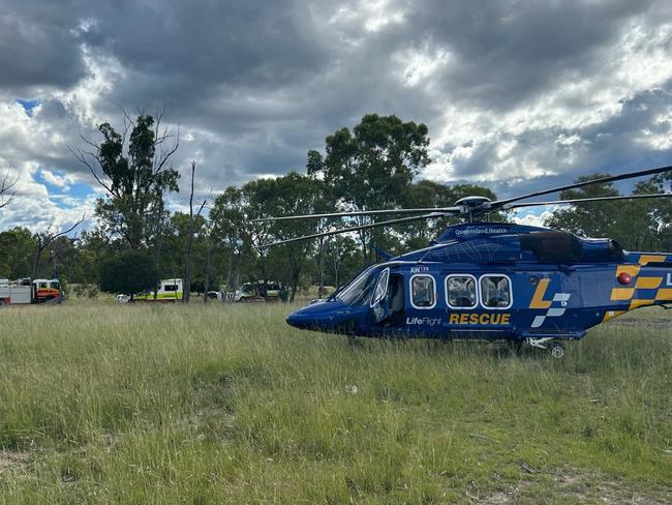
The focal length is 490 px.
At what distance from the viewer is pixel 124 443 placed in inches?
174

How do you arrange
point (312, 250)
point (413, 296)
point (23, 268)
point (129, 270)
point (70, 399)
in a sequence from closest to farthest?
point (70, 399)
point (413, 296)
point (129, 270)
point (312, 250)
point (23, 268)

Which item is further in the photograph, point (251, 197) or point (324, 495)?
point (251, 197)

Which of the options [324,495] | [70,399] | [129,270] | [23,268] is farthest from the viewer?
[23,268]

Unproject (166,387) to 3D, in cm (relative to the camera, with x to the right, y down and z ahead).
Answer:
(-227, 181, 654)

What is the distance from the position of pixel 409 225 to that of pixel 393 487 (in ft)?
98.9

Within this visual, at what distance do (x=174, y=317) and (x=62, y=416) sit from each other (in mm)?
9917

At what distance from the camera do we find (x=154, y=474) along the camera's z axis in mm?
3762

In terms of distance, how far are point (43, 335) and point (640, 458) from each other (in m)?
11.5

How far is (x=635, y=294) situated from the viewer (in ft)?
31.5

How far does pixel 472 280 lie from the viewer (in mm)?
9164

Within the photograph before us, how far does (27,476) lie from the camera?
3.95 m

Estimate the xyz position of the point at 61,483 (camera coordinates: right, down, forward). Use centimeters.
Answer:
(-211, 177, 375)

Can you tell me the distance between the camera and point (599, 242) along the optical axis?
9.70 meters

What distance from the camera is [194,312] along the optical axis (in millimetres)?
17641

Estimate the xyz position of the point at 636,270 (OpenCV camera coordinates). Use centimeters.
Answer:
(594, 36, 964)

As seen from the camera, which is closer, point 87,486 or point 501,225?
point 87,486

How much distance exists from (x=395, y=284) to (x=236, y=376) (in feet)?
11.3

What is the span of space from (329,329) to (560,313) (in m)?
4.45

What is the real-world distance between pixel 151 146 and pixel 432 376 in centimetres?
3317

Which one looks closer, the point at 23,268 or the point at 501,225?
the point at 501,225

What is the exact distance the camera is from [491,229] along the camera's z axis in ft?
31.3

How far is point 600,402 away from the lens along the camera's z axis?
6102 mm
